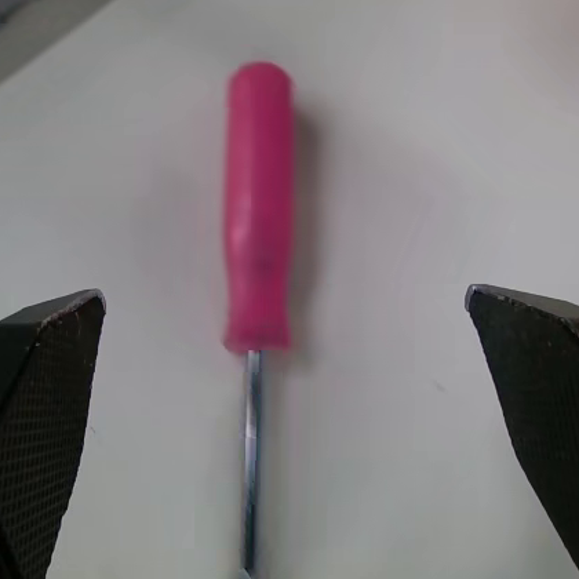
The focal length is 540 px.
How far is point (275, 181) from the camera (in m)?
0.15
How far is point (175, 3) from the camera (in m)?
0.19
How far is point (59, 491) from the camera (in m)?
0.07
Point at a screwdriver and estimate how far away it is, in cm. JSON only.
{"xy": [258, 224], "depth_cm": 14.5}
